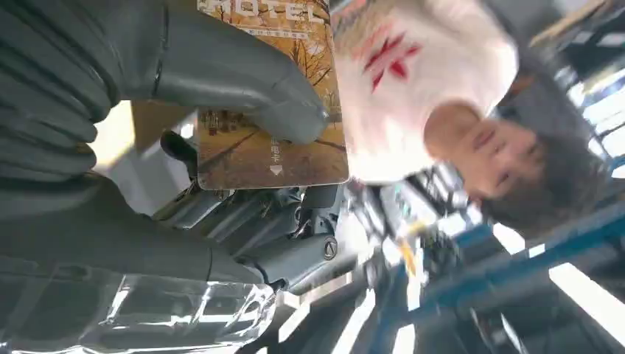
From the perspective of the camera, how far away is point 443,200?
1941 millimetres

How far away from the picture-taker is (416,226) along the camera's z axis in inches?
76.74

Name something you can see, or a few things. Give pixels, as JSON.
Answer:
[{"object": "card", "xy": [247, 156]}]

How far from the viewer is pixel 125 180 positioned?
1443mm
